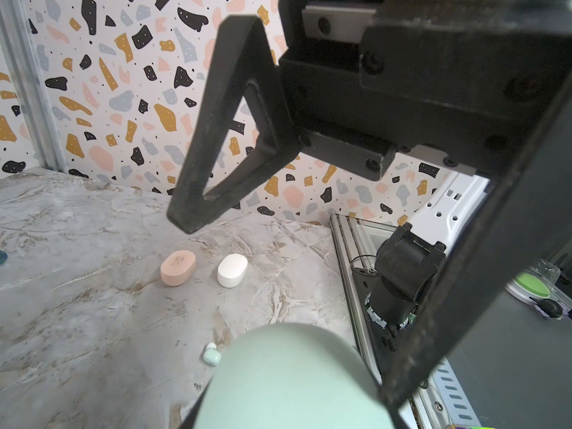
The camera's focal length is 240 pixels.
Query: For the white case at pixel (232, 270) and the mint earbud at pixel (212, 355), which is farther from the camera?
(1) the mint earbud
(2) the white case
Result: 2
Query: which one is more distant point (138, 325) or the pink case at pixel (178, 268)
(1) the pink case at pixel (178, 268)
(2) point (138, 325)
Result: 1
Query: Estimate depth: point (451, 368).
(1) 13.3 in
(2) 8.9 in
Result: 1
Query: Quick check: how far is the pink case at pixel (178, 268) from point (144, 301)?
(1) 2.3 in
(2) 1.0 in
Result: 1
